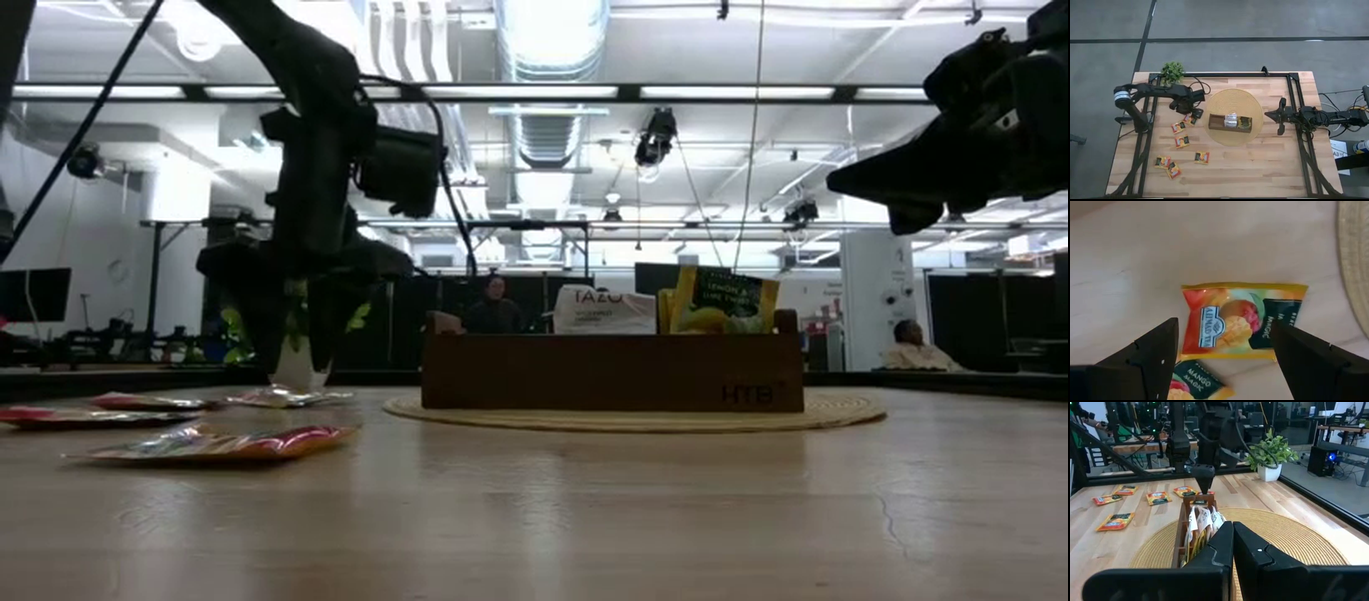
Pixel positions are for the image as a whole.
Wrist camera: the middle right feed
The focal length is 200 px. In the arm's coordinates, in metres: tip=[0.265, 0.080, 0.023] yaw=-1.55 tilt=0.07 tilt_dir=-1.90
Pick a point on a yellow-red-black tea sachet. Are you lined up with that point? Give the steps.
Yellow-red-black tea sachet: at (1241, 322)
Where the gripper would land: (1222, 307)
Offset right in the picture ≈ 0.013 m
Offset up in the picture ≈ -0.012 m
Picture right, in the arm's axes = (cos(yaw), sin(yaw)) = (cos(-1.55), sin(-1.55)) = (0.021, -1.000)
Picture up, in the arm's axes = (-sin(yaw), cos(yaw)) = (1.000, 0.021)
Move = offset right × picture right + offset up × picture up = 0.013 × (0.021, -1.000) + (-0.012) × (1.000, 0.021) = (-0.012, -0.013) m
New position = tip + move = (0.265, 0.080) + (-0.012, -0.013) = (0.253, 0.067) m
Distance to move = √((-0.012)² + (-0.013)²) = 0.018 m
Lined up (within 0.02 m)? 0.018 < 0.02, so yes
